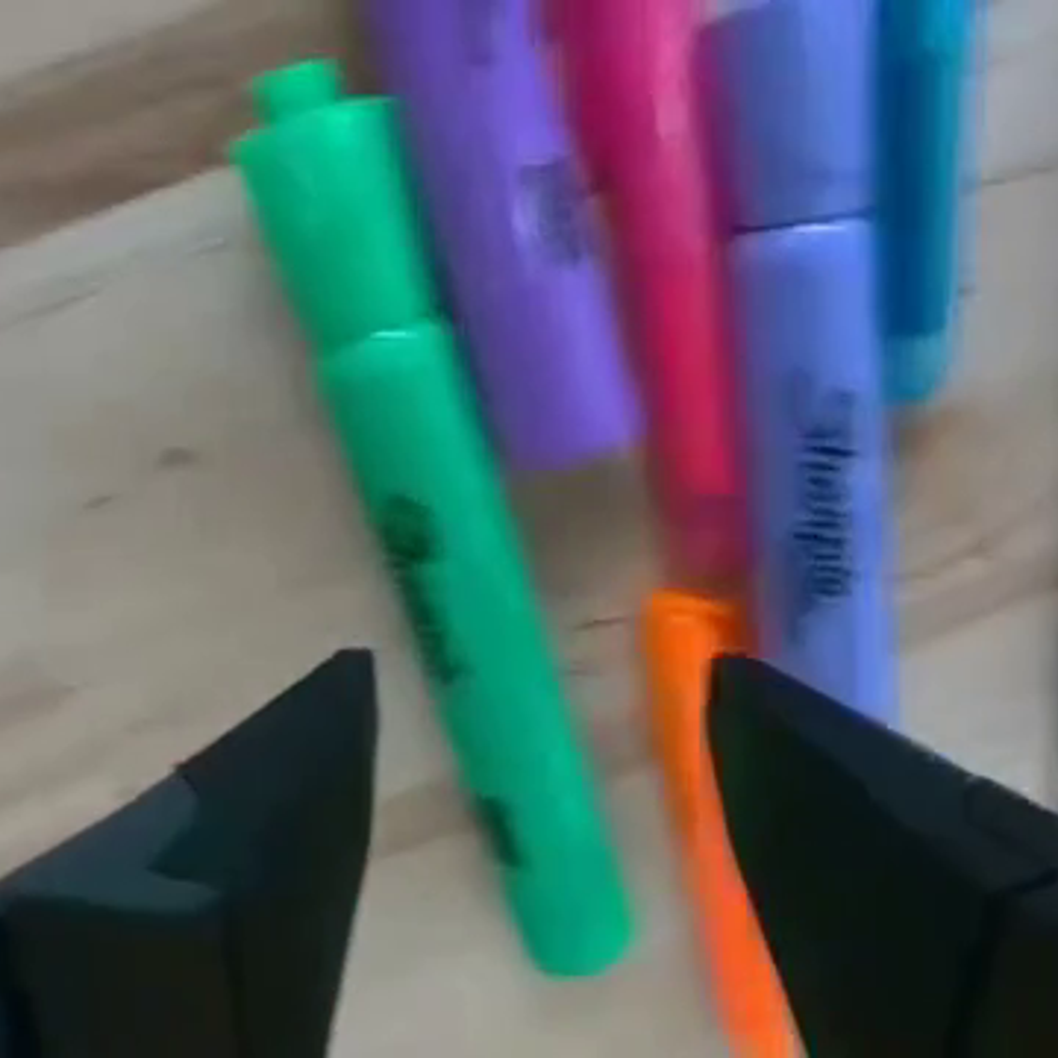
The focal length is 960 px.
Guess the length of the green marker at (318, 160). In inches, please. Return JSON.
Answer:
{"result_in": 4.9}
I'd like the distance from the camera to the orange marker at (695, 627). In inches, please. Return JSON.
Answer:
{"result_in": 5.3}
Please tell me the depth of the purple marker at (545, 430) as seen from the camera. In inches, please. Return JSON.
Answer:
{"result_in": 4.5}
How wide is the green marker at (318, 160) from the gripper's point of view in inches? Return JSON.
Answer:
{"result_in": 0.6}
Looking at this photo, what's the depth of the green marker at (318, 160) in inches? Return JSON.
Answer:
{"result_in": 4.0}
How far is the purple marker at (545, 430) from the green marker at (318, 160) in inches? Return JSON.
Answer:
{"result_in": 1.5}
